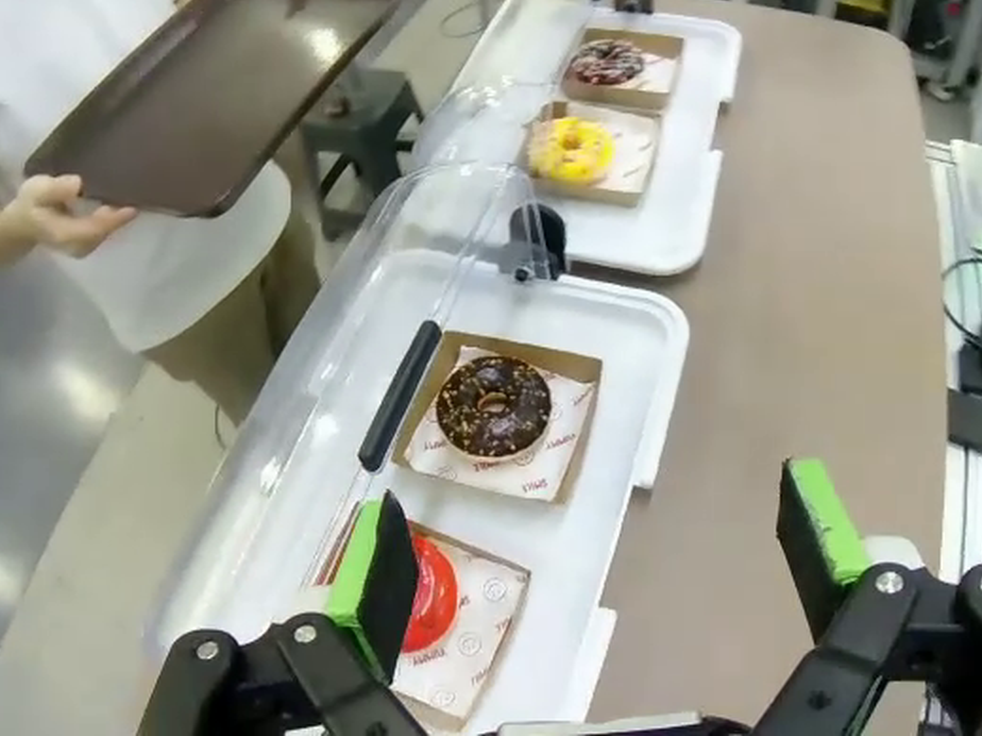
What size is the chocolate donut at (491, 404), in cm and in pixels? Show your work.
Physical size ≈ 9.1 cm
Edge pixels: (437, 407), (550, 407)
Size in the image = 550 − 437 = 113 px
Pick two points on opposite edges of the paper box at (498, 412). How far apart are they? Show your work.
Physical size ≈ 12.8 cm
Edge pixels: (481, 487), (515, 342)
Size in the image = √((515 − 481)² + (487 − 342)²) = 149 px
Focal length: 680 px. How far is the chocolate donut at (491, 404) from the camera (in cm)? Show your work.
Depth = focal length × physical size / size in the image = 680 × 9.1 / 113 = 54.8 cm
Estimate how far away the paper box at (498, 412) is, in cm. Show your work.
Depth = focal length × physical size / size in the image = 680 × 12.8 / 149 = 58.4 cm
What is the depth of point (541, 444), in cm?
54.6
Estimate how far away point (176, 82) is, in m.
0.622
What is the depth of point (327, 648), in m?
0.087
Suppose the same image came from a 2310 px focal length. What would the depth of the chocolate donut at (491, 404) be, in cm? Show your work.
Depth = focal length × physical size / size in the image = 2310 × 9.1 / 113 = 186.0 cm
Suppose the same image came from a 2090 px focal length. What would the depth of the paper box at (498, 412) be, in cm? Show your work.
Depth = focal length × physical size / size in the image = 2090 × 12.8 / 149 = 179.5 cm
